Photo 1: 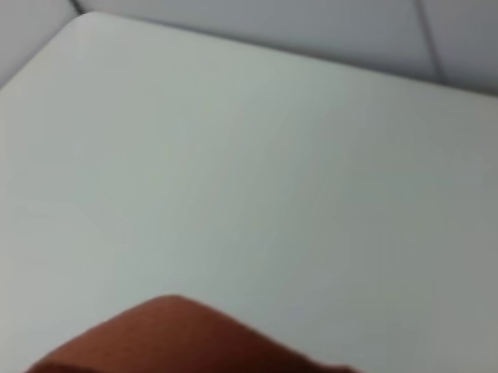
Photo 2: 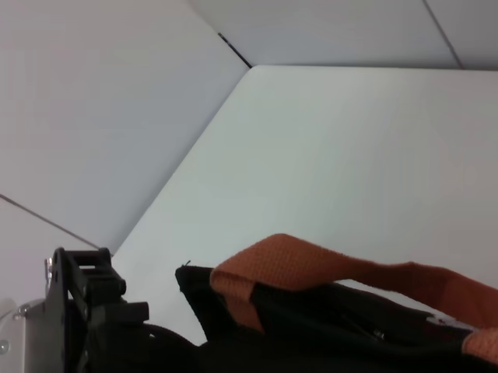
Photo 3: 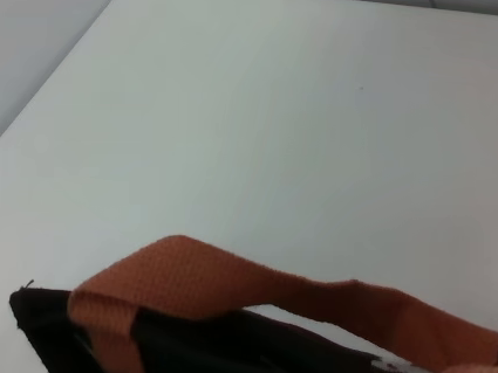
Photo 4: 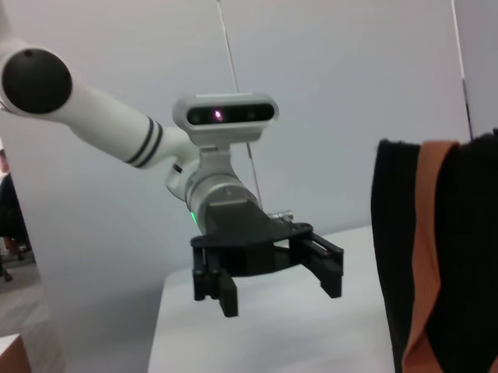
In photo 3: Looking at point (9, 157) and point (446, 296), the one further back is point (9, 157).
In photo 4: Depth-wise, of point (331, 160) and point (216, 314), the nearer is point (216, 314).
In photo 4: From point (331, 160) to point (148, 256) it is 367 mm.
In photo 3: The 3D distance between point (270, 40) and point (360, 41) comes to 92 mm.
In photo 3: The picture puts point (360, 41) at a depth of 555 mm.
